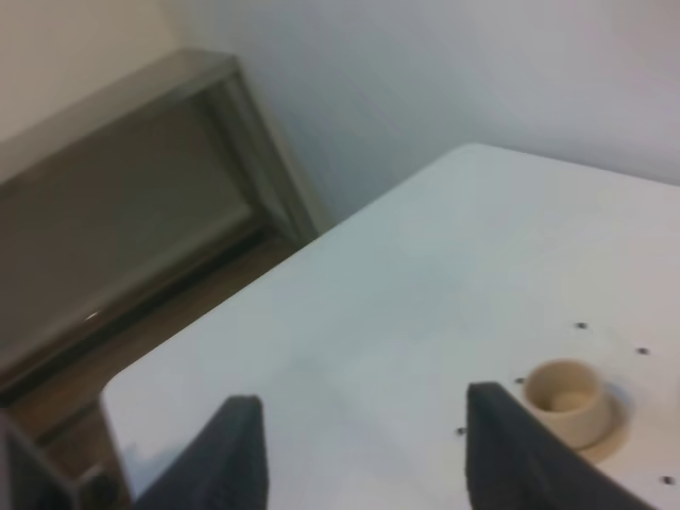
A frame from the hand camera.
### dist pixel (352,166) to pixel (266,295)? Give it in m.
0.535 m.

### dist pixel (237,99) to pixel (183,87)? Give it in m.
0.126 m.

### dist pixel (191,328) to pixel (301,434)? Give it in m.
0.280 m.

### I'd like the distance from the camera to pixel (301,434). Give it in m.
0.573 m.

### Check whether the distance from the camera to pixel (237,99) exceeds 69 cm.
Yes.

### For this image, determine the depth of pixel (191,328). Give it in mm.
799 mm.

